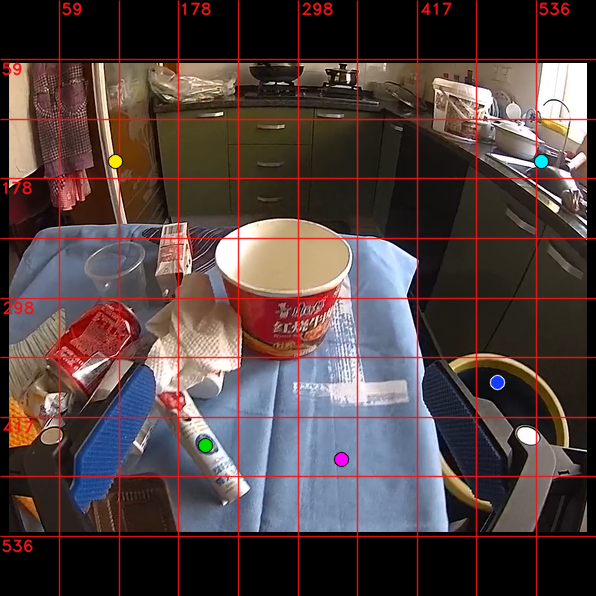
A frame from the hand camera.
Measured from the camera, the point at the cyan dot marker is 92.3 cm away.
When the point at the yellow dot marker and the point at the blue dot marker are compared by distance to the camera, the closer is the point at the blue dot marker.
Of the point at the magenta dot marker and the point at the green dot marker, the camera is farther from the point at the magenta dot marker.
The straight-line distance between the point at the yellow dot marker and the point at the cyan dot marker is 172.3 cm.
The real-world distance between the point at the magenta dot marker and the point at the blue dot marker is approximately 29.6 cm.
